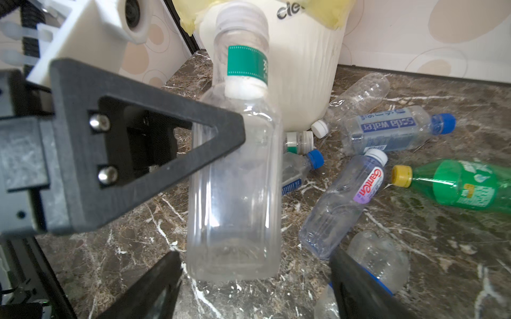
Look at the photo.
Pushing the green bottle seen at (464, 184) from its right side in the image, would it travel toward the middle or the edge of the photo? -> the middle
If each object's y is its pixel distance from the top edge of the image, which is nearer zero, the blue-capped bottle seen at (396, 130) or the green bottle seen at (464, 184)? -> the blue-capped bottle
